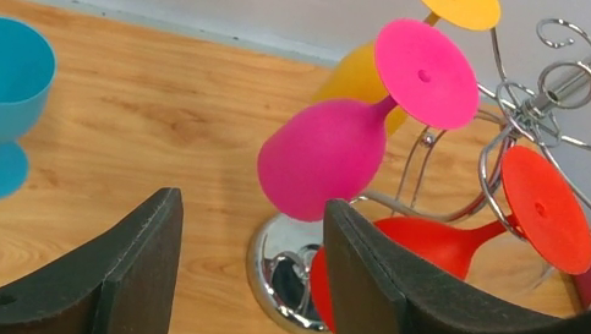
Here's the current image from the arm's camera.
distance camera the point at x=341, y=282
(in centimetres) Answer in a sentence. Looking through the camera, the point at x=341, y=282 is about 11.8 centimetres away.
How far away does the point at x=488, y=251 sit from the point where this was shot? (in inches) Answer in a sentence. From where the picture was taken, the point at x=488, y=251 is about 30.5 inches away.
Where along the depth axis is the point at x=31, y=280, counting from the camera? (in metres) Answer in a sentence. Measured from the camera, the point at x=31, y=280 is 0.082 metres away.
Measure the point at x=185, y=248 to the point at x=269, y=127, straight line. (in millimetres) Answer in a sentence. The 3D distance between the point at x=185, y=248 and the point at x=269, y=127 comes to 214 millimetres.
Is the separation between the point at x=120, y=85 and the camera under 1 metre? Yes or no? Yes
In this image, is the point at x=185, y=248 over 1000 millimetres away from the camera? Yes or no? No
